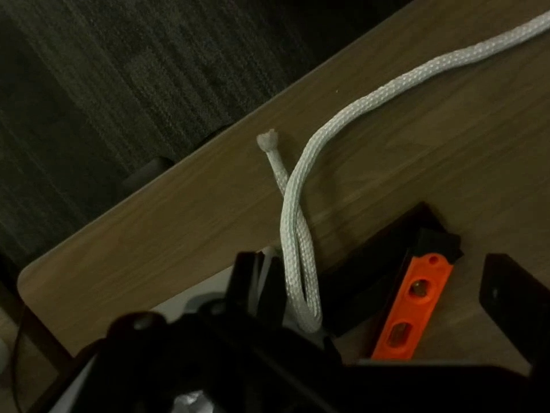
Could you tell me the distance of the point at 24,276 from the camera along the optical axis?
0.47 m

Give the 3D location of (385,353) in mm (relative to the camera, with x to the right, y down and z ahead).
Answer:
(113, 150, 426)

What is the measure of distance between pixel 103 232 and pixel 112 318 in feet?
0.34

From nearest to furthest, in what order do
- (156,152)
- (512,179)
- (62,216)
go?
(512,179)
(156,152)
(62,216)

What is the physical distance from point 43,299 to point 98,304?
0.06 meters

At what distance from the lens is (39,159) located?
1.14m

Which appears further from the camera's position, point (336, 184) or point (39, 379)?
point (39, 379)

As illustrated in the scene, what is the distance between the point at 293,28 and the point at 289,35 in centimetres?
1.8

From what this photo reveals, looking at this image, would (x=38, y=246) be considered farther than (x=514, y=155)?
Yes

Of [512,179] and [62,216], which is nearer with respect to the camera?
[512,179]

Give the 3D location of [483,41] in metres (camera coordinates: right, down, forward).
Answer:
(0.182, -0.144, 0.362)

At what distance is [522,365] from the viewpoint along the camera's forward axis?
44.4 centimetres

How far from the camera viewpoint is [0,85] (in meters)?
1.11

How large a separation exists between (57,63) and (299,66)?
0.60 m

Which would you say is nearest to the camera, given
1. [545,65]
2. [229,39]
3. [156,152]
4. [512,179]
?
[545,65]

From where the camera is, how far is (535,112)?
0.37m

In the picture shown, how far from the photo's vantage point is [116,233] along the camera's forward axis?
444 millimetres

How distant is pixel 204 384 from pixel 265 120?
0.31m

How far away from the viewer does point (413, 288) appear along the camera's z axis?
400mm

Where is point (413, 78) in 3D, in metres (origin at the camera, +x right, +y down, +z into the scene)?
(0.122, -0.113, 0.366)

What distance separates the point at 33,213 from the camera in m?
1.19

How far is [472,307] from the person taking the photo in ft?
1.42

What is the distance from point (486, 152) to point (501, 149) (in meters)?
0.01
